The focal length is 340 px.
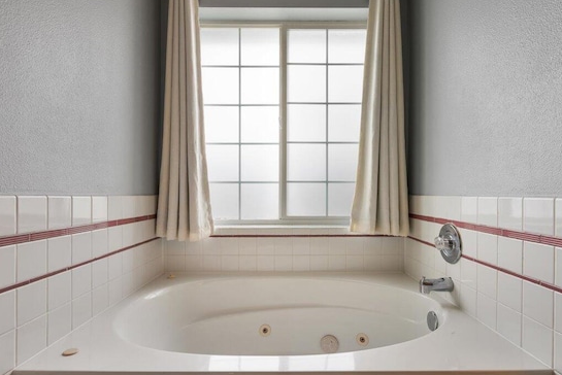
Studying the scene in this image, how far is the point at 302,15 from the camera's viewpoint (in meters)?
2.22

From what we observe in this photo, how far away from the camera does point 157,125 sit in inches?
83.2

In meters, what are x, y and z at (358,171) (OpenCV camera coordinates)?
(0.46, -0.09, 2.04)

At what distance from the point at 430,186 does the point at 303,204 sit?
81 cm

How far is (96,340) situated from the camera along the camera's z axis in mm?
1127

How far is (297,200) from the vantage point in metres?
2.28

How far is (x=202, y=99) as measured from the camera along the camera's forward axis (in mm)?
2034

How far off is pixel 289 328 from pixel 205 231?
0.72 m

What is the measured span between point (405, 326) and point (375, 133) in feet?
3.46

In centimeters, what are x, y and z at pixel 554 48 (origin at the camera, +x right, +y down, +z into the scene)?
(77, -39, 97)

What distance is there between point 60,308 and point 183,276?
34.7 inches

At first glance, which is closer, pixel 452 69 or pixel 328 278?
pixel 452 69

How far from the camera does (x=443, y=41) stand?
1665 mm

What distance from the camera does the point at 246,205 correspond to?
2.29 m

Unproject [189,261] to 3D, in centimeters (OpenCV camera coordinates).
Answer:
(-56, 45, 210)

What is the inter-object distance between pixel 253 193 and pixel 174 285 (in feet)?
2.56

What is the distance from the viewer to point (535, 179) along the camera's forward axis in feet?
3.32

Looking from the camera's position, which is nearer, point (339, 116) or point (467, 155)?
point (467, 155)

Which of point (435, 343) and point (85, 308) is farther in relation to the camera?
point (85, 308)

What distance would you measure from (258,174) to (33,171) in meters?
1.38

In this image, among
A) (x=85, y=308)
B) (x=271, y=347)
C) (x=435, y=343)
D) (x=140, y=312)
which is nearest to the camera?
(x=435, y=343)

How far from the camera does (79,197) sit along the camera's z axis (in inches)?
50.0

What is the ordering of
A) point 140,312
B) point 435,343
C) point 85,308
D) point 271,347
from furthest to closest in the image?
point 271,347 > point 140,312 > point 85,308 > point 435,343
